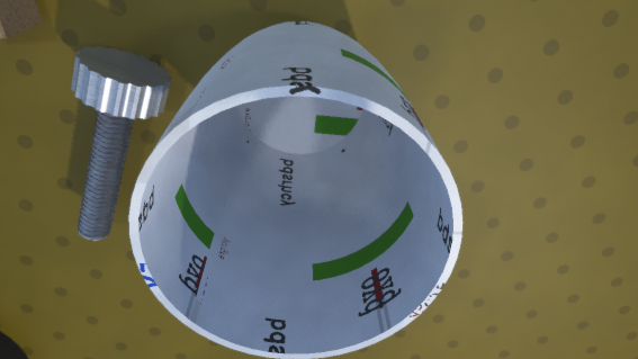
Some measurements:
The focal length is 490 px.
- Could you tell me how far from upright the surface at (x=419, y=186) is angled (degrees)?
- approx. 2°
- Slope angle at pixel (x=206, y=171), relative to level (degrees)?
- approx. 86°
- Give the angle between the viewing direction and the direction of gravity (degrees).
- approx. 29°
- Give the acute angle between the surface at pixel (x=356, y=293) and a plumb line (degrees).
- approx. 1°
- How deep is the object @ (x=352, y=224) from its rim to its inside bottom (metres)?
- approx. 0.12m
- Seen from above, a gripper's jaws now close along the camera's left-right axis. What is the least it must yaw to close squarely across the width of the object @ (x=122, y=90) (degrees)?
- approx. 25°
